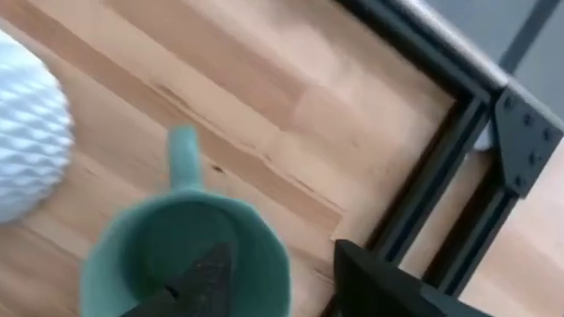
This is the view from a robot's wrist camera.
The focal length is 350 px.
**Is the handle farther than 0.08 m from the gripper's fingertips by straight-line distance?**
Yes

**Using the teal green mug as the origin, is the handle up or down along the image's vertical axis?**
Up

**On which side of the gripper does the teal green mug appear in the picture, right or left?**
Left

